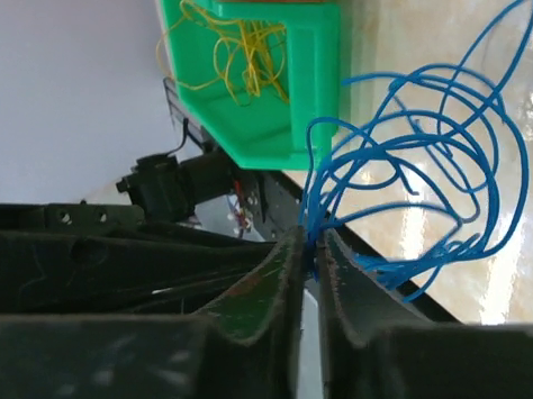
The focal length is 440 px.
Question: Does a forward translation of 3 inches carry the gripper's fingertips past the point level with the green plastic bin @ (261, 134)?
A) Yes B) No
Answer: B)

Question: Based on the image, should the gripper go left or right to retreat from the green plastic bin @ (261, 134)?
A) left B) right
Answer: B)

